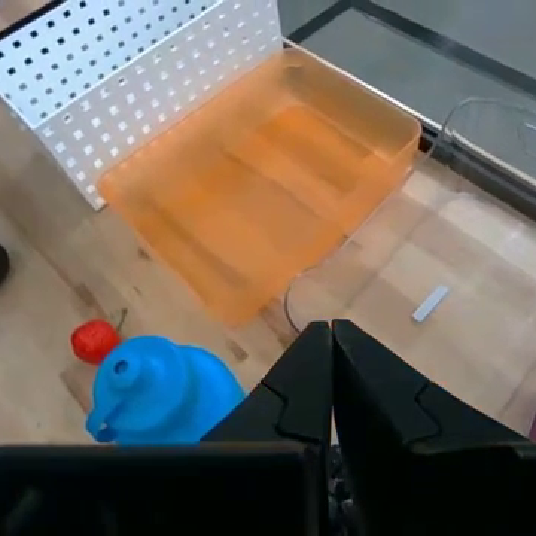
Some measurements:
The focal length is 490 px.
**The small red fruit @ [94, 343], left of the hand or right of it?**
left

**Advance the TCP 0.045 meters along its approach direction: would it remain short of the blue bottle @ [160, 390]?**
Yes.

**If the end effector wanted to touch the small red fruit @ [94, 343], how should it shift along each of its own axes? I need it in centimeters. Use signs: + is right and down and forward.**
(-17.5, 14.6, 25.6)

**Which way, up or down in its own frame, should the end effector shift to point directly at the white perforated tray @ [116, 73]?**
up

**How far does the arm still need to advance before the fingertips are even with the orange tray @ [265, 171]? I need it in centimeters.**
41.8

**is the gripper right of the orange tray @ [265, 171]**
Yes.

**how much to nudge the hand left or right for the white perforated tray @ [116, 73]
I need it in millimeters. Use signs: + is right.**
-168

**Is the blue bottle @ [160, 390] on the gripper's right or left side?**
left

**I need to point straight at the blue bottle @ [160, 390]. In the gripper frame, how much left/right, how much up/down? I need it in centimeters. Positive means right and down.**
(-7.1, 7.5)

